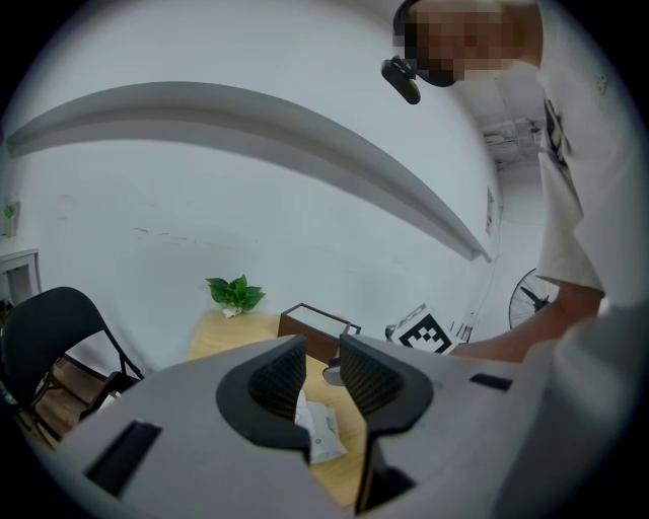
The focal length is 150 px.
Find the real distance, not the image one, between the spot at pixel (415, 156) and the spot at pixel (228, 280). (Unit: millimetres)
approx 1001 mm
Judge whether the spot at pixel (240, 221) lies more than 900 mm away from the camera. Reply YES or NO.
NO
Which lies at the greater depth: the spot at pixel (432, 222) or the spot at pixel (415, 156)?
The spot at pixel (432, 222) is more distant.
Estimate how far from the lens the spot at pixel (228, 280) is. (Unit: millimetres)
The spot at pixel (228, 280) sits about 527 mm away.
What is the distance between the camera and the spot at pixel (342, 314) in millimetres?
Maybe 763 mm.
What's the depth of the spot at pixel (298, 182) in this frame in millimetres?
570 mm from the camera.
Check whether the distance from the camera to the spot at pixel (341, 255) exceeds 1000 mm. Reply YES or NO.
NO
